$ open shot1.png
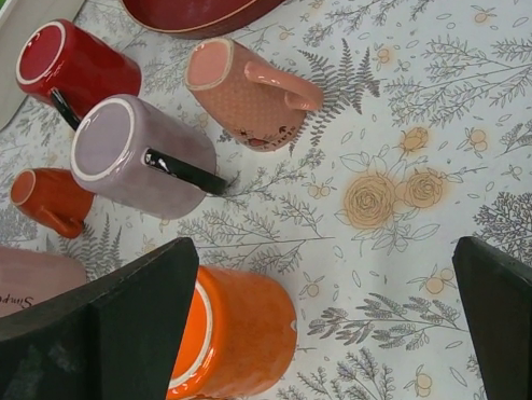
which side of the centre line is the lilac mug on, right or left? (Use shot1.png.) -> left
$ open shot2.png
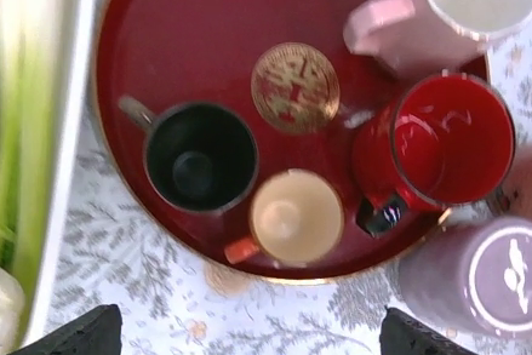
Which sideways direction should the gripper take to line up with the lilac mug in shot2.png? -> right
